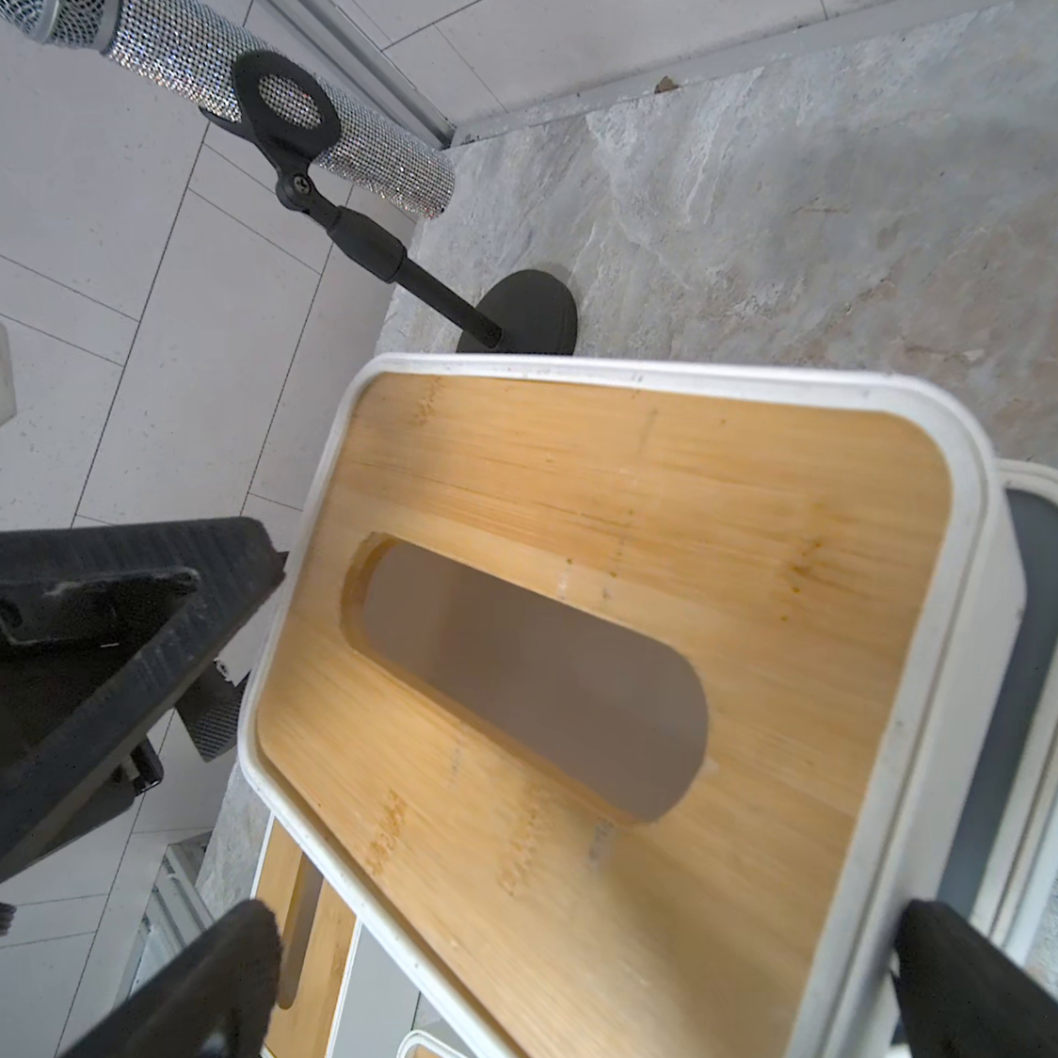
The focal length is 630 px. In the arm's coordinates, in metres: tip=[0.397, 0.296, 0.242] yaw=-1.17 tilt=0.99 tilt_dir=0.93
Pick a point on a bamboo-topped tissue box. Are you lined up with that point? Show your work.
Bamboo-topped tissue box: at (593, 477)
Spot straight below the gripper: (647, 916)
Error right in the picture: about -0.007 m
Error up in the picture: about 0.076 m
Picture right, in the arm's axes = (cos(yaw), sin(yaw)) = (cos(-1.17), sin(-1.17)) = (0.390, -0.921)
Picture up, in the arm's axes = (-sin(yaw), cos(yaw)) = (0.921, 0.390)
Move = error right * picture right + error up * picture up = -0.007 * (0.390, -0.921) + 0.076 * (0.921, 0.390) = (0.067, 0.036) m
New position = tip + move = (0.397, 0.296) + (0.067, 0.036) = (0.464, 0.332) m
Distance to move = sqrt(0.067^2 + 0.036^2) = 0.076 m
Lined up (within 0.02 m)? 0.076 >= 0.02, so no
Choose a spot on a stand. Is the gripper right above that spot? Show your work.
Stand: at (259, 65)
Spot straight below the gripper: (647, 916)
Error right in the picture: about -0.200 m
Error up in the picture: about 0.337 m
Picture right, in the arm's axes = (cos(yaw), sin(yaw)) = (cos(-1.17), sin(-1.17)) = (0.390, -0.921)
Picture up, in the arm's axes = (-sin(yaw), cos(yaw)) = (0.921, 0.390)
Move = error right * picture right + error up * picture up = -0.200 * (0.390, -0.921) + 0.337 * (0.921, 0.390) = (0.232, 0.316) m
New position = tip + move = (0.397, 0.296) + (0.232, 0.316) = (0.629, 0.612) m
Distance to move = sqrt(0.232^2 + 0.316^2) = 0.392 m
Lined up (within 0.02 m)? 0.392 >= 0.02, so no
